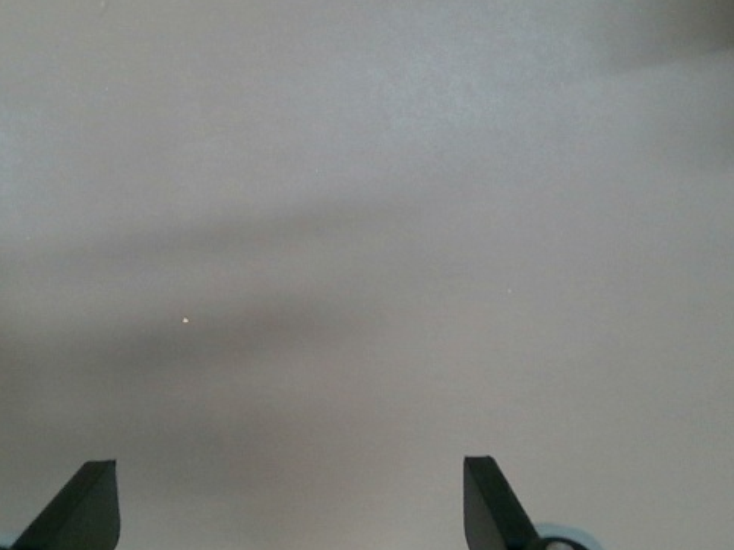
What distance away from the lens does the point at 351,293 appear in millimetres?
563

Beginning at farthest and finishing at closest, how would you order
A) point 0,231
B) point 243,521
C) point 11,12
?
point 243,521
point 0,231
point 11,12

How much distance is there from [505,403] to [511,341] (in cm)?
6.3

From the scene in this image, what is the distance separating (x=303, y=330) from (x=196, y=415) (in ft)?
0.47

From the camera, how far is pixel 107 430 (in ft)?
1.94

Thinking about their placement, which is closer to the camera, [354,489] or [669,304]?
[669,304]

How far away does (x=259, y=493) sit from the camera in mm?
605

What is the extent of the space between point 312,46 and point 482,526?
1.527ft

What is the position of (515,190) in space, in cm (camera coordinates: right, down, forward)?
(13.6, -7.7, 54.4)

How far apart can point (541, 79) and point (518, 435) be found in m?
0.34

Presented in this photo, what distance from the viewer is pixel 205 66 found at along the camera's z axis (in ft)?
1.70

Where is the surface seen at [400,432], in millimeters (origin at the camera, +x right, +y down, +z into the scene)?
(32, 156, 592)

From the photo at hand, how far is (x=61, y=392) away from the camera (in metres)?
0.58

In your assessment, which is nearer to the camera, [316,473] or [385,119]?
[385,119]

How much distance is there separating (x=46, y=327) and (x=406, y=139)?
0.40 metres

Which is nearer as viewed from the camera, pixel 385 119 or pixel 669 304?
pixel 385 119

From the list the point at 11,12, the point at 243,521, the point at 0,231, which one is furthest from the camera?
the point at 243,521

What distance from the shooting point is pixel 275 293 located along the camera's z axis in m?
0.56

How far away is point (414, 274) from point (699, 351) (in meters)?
0.28

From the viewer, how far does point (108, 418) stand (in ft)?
1.93

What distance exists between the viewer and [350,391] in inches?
22.96

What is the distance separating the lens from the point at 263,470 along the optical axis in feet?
1.97

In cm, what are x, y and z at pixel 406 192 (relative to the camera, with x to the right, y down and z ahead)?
(3.6, -7.7, 54.4)
